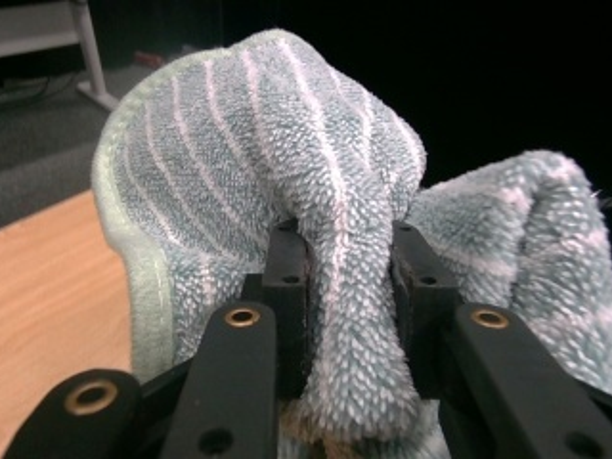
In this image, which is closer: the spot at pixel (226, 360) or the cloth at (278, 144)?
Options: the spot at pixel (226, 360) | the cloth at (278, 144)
the spot at pixel (226, 360)

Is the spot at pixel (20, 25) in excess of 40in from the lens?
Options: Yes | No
Yes

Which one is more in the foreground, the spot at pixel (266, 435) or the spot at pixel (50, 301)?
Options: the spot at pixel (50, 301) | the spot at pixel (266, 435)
the spot at pixel (266, 435)

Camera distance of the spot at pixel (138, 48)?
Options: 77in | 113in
77in

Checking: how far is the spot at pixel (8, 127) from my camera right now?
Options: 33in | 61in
61in

